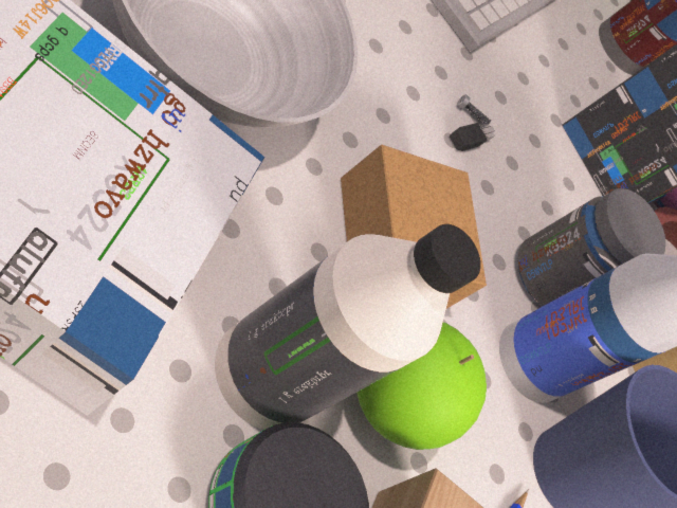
Need depth of the jar seen at column 588, row 243 from the camera. Give it in cm. Return JSON.
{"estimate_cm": 70.8}
Where along the depth axis is the point at column 566, row 43, counting from the camera? Give it in cm. Return JSON.
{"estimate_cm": 95.3}
Say which is nearer to the lens: the point at column 245, row 224 or the plug seen at column 471, row 135. Return JSON.
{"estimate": "point at column 245, row 224"}
Identify the one closer to the camera: the bottle seen at column 343, row 325 or the bolt seen at column 472, row 108. Return JSON.
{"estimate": "bottle"}
